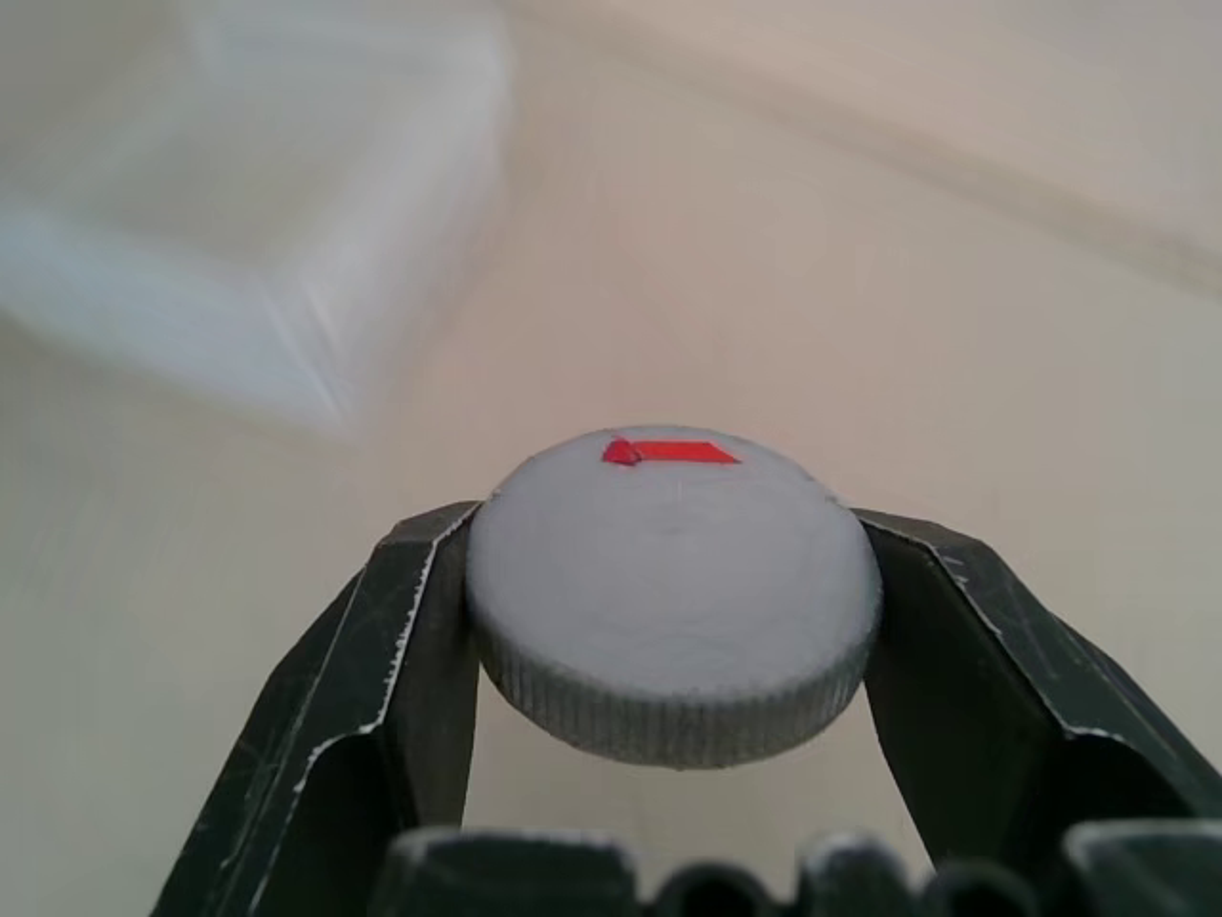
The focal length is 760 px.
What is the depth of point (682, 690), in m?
0.07
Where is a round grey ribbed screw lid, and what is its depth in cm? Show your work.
Pixel: (676, 593)
Edges: (468, 597), (881, 597)
Apparent span = 881 - 468 = 413 px
Actual span ≈ 4.4 cm
Depth = focal length * actual span / apparent span = 760 * 4.4 / 413 = 8.1 cm
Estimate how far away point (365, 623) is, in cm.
6.7
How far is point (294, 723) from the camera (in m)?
0.06
